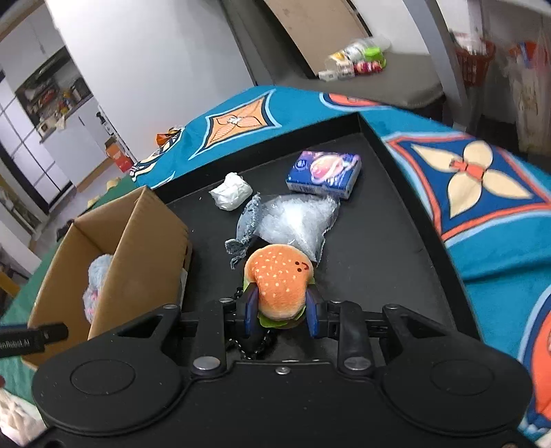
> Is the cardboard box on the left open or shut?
Open
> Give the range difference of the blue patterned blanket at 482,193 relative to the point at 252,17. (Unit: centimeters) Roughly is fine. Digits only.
-34
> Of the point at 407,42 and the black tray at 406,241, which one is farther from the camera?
point at 407,42
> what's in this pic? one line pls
A black gripper is over a dark tray with an orange item and some small litter-like objects, next to a cardboard box on a patterned blue cloth.
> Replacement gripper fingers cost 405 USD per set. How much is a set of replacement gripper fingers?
A set costs 405 USD.
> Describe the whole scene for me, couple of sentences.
A black gripper reaches over a black tray holding a rounded orange item, crumpled white and clear pieces, and a small blue pack. A cardboard box with something pale inside sits to the left. The tray rests on a bright blue cloth with orange and white patterns.
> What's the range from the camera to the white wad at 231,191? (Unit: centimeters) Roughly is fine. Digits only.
29
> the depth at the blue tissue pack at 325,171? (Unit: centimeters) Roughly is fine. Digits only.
26
